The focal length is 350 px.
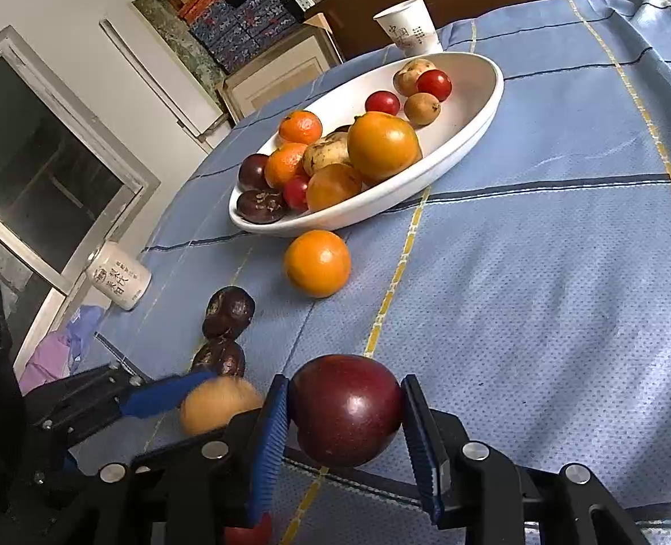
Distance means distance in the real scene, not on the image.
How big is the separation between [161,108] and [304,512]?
65.59 inches

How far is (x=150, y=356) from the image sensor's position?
304 millimetres

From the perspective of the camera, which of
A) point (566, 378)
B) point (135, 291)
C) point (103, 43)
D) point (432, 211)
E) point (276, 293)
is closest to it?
point (566, 378)

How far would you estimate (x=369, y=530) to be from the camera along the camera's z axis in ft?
0.362

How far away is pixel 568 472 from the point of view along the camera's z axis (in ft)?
0.191

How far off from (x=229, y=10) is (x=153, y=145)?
0.721 m

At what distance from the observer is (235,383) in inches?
6.32

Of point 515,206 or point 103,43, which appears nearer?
point 515,206

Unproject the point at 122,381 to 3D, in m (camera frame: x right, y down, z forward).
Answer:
(-0.120, 0.059, 0.164)

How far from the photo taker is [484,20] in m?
0.381

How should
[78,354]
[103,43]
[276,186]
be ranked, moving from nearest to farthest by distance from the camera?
[276,186] → [78,354] → [103,43]

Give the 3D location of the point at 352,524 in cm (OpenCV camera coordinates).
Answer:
(0.6, 10.1, 11.6)

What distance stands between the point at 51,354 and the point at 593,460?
110.8cm

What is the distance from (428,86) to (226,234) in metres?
0.249

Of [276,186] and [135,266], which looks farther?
[135,266]

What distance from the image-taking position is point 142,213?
4.296 feet

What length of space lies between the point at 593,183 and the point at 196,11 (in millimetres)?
1850

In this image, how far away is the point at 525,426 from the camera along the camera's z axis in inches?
4.15

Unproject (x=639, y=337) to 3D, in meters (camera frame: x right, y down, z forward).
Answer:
(0.116, 0.022, 0.095)

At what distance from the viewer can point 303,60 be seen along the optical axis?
1.216m

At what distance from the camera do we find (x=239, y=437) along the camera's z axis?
0.083 meters

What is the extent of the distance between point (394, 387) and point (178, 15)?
1.959 metres
